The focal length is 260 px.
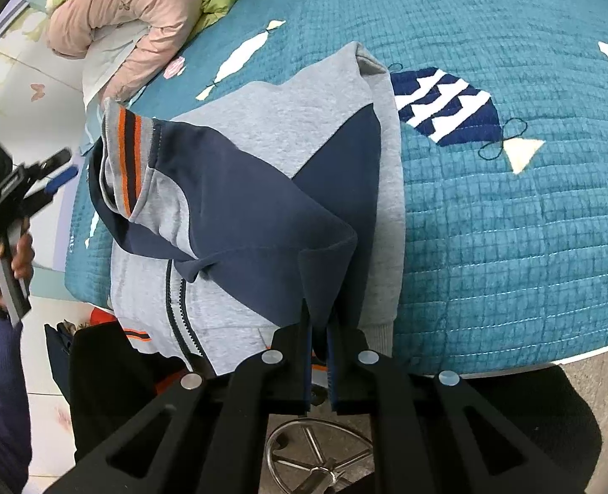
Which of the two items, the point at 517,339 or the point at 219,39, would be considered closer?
the point at 517,339

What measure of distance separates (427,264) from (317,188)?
0.274ft

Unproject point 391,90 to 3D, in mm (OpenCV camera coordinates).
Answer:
(64, -115, 158)

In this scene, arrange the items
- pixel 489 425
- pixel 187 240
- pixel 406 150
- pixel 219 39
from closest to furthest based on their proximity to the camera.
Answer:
pixel 489 425, pixel 406 150, pixel 187 240, pixel 219 39

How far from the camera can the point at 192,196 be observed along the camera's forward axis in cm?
19.8

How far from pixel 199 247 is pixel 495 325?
0.212 m

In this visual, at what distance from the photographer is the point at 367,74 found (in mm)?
164

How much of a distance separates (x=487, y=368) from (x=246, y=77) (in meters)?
0.359

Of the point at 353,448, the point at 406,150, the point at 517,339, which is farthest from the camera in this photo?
the point at 353,448

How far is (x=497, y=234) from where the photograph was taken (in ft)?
0.379

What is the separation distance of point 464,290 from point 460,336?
0.085 feet

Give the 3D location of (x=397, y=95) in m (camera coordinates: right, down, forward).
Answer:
(0.068, -0.112, 0.159)

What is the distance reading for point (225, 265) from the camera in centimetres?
19.1

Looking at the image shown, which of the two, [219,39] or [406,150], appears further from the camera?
[219,39]

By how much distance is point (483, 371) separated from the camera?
10.7 centimetres

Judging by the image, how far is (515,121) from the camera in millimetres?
111

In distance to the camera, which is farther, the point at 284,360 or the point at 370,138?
the point at 370,138

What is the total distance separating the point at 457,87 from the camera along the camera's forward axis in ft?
0.441

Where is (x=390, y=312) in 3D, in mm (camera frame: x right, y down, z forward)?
(50, 38, 142)

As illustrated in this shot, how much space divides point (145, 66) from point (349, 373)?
0.711 metres

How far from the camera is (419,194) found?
0.471 feet

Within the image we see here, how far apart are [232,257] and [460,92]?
20.7 centimetres

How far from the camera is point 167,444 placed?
0.043 meters
